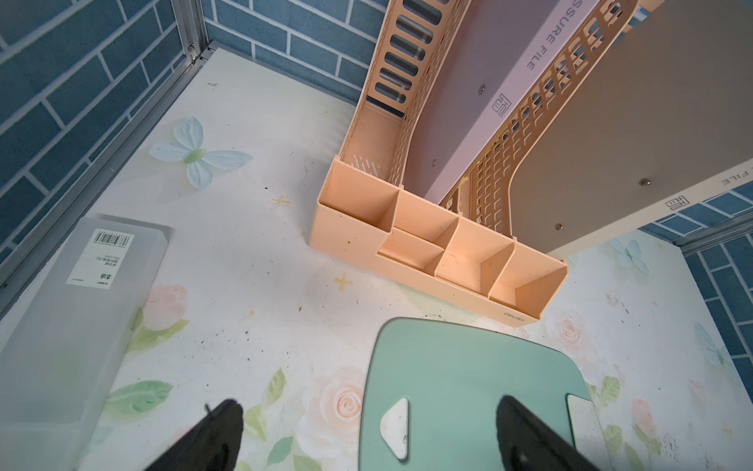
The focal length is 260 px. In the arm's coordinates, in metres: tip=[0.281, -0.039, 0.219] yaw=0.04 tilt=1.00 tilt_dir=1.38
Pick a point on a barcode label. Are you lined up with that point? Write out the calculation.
Barcode label: pixel (100, 261)
Spot straight below the gripper: (300, 403)
Offset right in the picture ≈ -0.204 m
Offset up in the picture ≈ 0.113 m
Picture right, in the arm's axes = (cos(yaw), sin(yaw)) = (cos(0.04), sin(0.04)) = (0.999, 0.040)
Picture up, in the arm's axes = (-sin(yaw), cos(yaw)) = (-0.040, 0.999)
Move = offset right × picture right + offset up × picture up = -0.204 × (0.999, 0.040) + 0.113 × (-0.040, 0.999) = (-0.208, 0.105) m
Target = tip + move = (0.281, -0.039) + (-0.208, 0.105) = (0.073, 0.066) m
Length of the move = √((-0.208)² + 0.105²) = 0.233 m
Lined up (within 0.02 m)? 0.233 ≥ 0.02, so no
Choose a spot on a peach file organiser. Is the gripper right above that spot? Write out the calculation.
Peach file organiser: pixel (440, 244)
Spot straight below the gripper: (300, 403)
Offset right in the picture ≈ 0.148 m
Offset up in the picture ≈ 0.165 m
Picture right, in the arm's axes = (cos(yaw), sin(yaw)) = (cos(0.04), sin(0.04)) = (0.999, 0.040)
Picture up, in the arm's axes = (-sin(yaw), cos(yaw)) = (-0.040, 0.999)
Move = offset right × picture right + offset up × picture up = 0.148 × (0.999, 0.040) + 0.165 × (-0.040, 0.999) = (0.141, 0.171) m
Target = tip + move = (0.281, -0.039) + (0.141, 0.171) = (0.422, 0.132) m
Length of the move = √(0.141² + 0.171²) = 0.222 m
Lined up (within 0.02 m)? 0.222 ≥ 0.02, so no
